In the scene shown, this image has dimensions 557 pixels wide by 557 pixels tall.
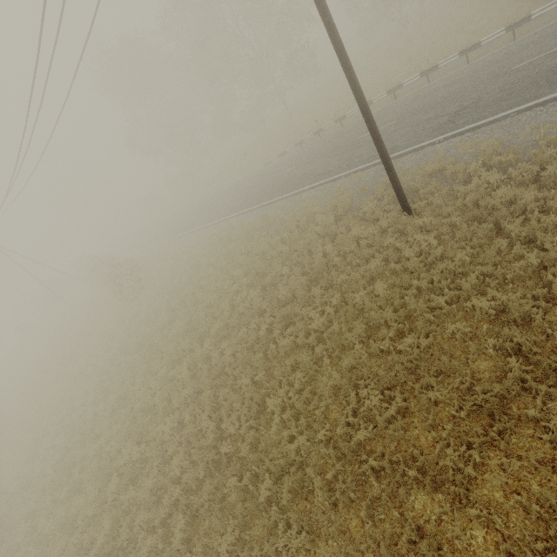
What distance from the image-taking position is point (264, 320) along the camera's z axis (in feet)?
37.6

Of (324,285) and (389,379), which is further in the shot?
(324,285)

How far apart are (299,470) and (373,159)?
14283mm

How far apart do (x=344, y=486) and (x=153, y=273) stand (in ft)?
73.6

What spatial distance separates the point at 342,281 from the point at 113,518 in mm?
10964

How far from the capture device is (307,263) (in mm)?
12367

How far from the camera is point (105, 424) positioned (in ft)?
42.5

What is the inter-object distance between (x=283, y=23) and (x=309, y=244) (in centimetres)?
2623

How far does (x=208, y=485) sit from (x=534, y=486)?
721 centimetres

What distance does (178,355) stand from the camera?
13008 millimetres

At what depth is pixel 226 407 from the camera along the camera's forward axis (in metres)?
9.57

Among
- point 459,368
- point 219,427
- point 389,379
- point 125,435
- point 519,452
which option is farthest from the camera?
point 125,435

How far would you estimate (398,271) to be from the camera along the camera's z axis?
30.0 feet

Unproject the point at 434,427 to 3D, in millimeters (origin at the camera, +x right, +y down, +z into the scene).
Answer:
(3385, 3234, 6035)

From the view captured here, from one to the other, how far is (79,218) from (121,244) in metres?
32.2

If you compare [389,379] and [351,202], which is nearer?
[389,379]

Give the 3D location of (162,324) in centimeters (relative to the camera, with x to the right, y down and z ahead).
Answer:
(-685, 269, 1642)

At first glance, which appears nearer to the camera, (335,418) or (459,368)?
(459,368)

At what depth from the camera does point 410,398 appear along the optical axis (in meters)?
6.68

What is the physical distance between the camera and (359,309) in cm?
932

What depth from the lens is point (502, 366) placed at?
19.8 ft

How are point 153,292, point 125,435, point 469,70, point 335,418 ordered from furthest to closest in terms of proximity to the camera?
point 153,292, point 469,70, point 125,435, point 335,418

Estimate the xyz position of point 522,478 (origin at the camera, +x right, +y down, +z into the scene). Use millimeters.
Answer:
(4253, 3479, 4852)
